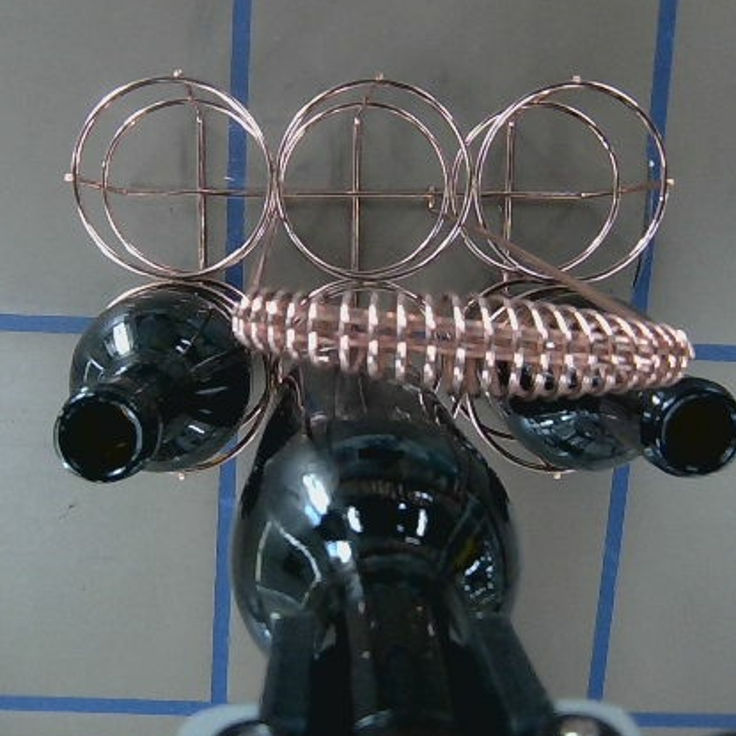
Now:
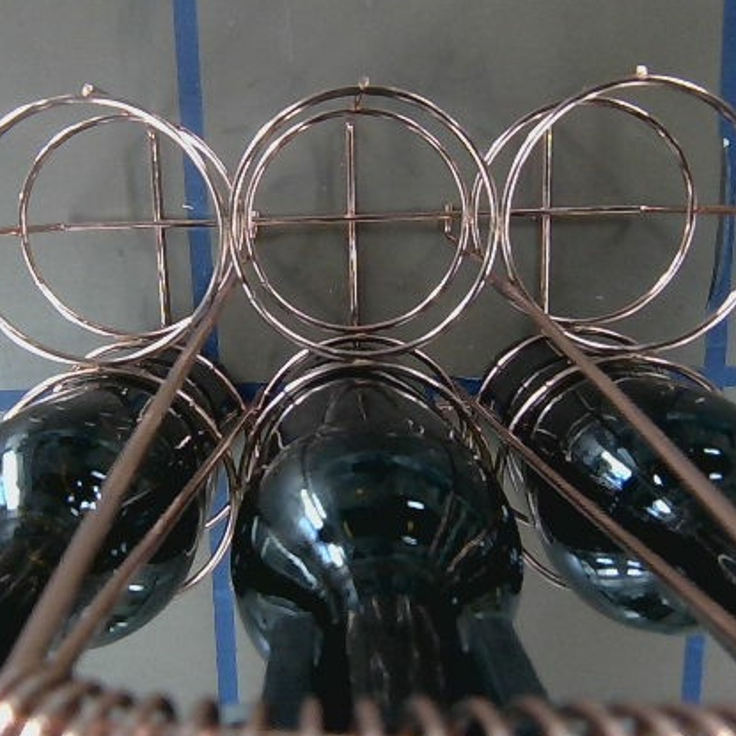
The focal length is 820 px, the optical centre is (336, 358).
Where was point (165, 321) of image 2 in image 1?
[204, 266]
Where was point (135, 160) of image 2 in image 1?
[188, 140]
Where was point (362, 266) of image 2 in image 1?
[362, 233]
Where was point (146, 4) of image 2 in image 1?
[210, 16]
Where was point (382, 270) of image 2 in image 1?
[378, 239]
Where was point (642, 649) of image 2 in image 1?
[568, 567]
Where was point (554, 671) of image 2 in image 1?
hidden
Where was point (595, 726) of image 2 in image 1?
on the gripper
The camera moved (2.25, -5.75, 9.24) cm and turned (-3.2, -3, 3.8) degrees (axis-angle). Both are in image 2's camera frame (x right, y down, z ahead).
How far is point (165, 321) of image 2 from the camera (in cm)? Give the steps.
Same point in image 1: (204, 266)
Lens distortion: small
Without the rotation = (204, 266) rotated by (3.2, 3, -3.8) degrees = (240, 228)
Disparity in y = 228 - 321 = -93 px
Pixels from centre = 228 - 358 = -130 px
Depth = (focal length · move down - pixels from centre · move ahead) / disparity = (820 · (-5.75) - (-130) · 9.24) / (-93) = (-4715 - (-1201.2)) / (-93) = -3513.8 / (-93) = 37.8 cm
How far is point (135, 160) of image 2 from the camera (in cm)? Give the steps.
Same point in image 1: (188, 140)
Lens distortion: small
Without the rotation = (188, 140) rotated by (3.2, 3, -3.8) degrees = (214, 101)
Disparity in x = 214 - 135 = 79 px
Pixels from centre = 214 - 336 = -122 px
Depth = (focal length · move right - pixels from centre · move ahead) / disparity = (820 · 2.25 - (-122) · 9.24) / 79 = (1845 - (-1127.28)) / 79 = 2972.28 / 79 = 37.6 cm
